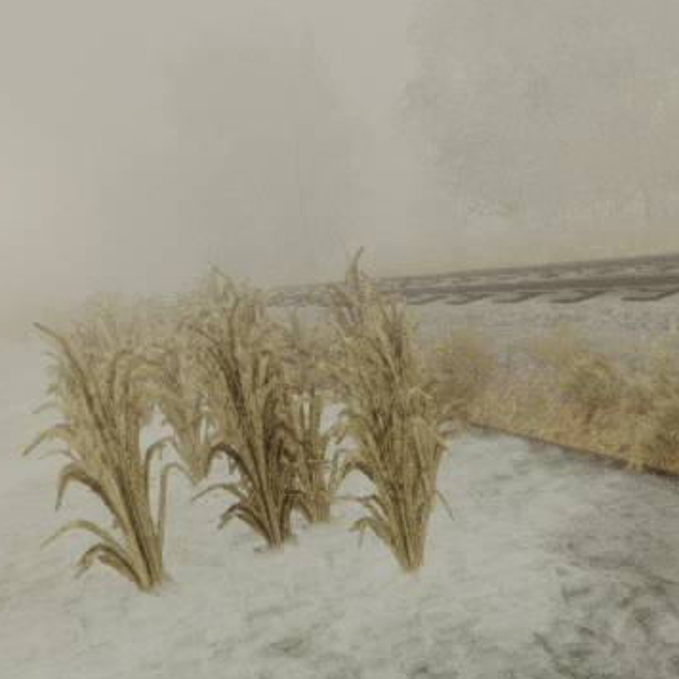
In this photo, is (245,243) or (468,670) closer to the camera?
(468,670)

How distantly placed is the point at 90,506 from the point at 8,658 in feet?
8.40

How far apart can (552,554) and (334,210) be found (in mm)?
25983

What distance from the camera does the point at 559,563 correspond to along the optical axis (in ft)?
11.8

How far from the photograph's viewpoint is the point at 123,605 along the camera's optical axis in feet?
14.4

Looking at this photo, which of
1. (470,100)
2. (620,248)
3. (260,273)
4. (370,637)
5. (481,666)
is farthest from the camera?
(260,273)

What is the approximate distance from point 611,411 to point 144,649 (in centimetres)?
365

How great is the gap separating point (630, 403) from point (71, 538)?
5057 mm

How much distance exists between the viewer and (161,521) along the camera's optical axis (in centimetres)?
432

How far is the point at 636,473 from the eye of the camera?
4.26 meters

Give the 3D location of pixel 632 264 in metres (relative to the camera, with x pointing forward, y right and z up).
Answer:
(8.47, 4.21, 1.08)

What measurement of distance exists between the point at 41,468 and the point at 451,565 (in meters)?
6.57

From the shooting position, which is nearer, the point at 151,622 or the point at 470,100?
the point at 151,622

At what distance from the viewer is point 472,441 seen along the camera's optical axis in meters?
5.70

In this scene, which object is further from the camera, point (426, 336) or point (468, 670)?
point (426, 336)

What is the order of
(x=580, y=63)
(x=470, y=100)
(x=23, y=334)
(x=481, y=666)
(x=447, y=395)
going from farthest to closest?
(x=23, y=334) → (x=470, y=100) → (x=580, y=63) → (x=447, y=395) → (x=481, y=666)

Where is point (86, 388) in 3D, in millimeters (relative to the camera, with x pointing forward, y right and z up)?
(3956, -1574, -301)

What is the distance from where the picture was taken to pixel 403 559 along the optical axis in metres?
3.65

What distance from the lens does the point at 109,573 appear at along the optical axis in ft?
16.2

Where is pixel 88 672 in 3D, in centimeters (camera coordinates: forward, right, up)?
(372, -145, -194)

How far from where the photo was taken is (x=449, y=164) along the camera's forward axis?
90.7 ft

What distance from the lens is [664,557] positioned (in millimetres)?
3333
